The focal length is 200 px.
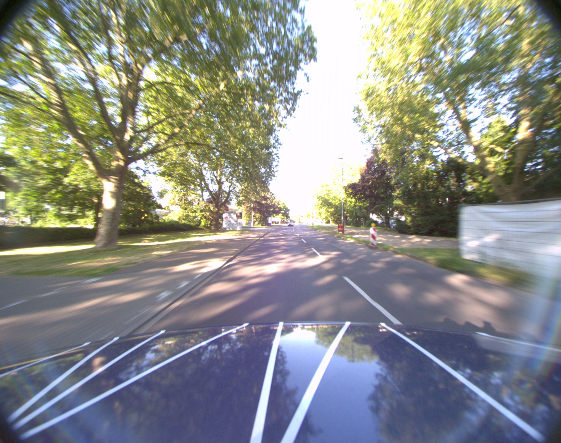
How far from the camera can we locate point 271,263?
26.1ft

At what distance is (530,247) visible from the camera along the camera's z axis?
472cm

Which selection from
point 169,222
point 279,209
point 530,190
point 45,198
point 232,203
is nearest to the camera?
point 530,190

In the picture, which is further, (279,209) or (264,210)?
(279,209)

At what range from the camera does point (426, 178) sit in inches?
849

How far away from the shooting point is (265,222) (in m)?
59.9

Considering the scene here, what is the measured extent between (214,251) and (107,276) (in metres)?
5.10

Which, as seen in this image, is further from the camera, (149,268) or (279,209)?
(279,209)

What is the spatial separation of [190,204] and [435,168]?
3652 cm

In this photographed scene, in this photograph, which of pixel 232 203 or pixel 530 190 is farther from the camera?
pixel 232 203

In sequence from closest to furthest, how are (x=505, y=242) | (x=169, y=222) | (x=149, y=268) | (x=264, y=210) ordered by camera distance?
(x=505, y=242) < (x=149, y=268) < (x=169, y=222) < (x=264, y=210)

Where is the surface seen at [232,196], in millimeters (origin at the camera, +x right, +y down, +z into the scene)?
(-8335, -4624, 33806)

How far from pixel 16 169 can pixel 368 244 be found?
2122 cm

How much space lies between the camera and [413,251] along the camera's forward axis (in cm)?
852

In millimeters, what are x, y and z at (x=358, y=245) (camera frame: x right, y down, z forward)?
(4449, 1274, 11331)

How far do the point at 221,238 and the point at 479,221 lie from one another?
1607 cm

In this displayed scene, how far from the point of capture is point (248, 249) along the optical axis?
1210 centimetres

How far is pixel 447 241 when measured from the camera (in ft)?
39.4

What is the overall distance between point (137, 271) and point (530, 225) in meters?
11.0

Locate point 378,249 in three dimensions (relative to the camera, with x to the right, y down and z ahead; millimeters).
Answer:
(5005, 1315, 10143)

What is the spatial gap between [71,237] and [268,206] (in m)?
40.4

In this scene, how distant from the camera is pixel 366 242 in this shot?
41.2 ft

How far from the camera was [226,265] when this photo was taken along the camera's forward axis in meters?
7.60
